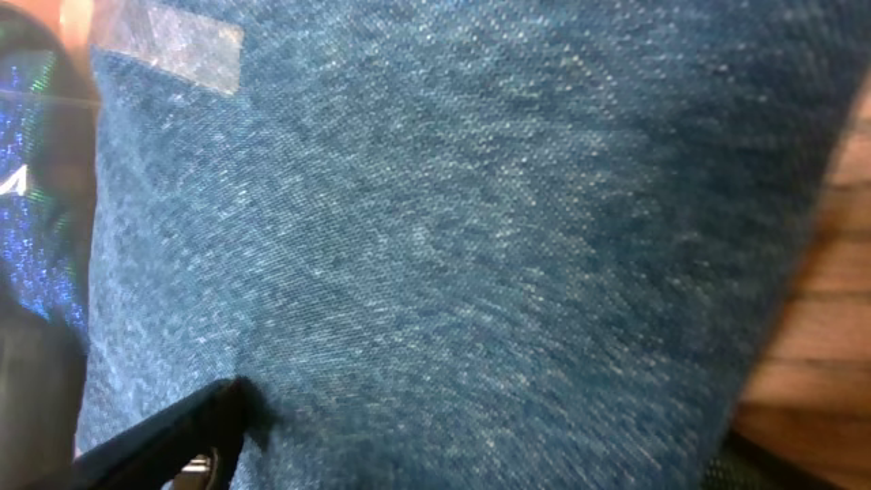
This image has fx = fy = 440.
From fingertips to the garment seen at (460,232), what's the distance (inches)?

1.8 inches.

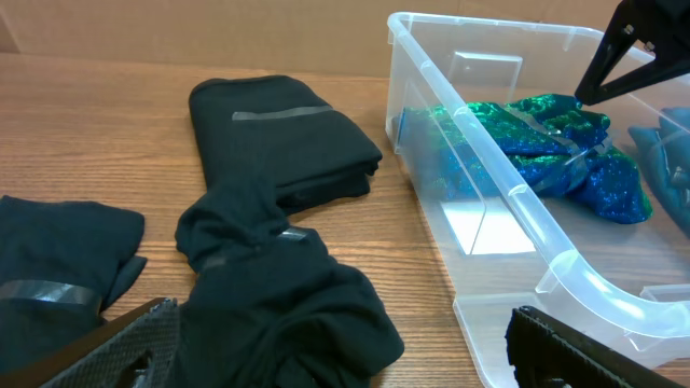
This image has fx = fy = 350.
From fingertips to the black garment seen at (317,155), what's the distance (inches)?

9.4 inches.

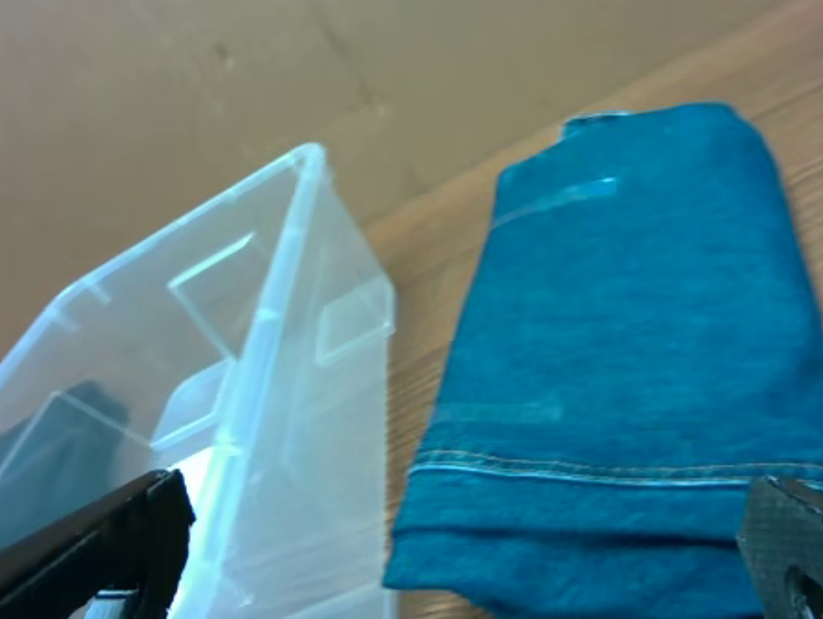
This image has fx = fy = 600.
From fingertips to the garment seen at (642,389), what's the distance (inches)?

6.8 inches.

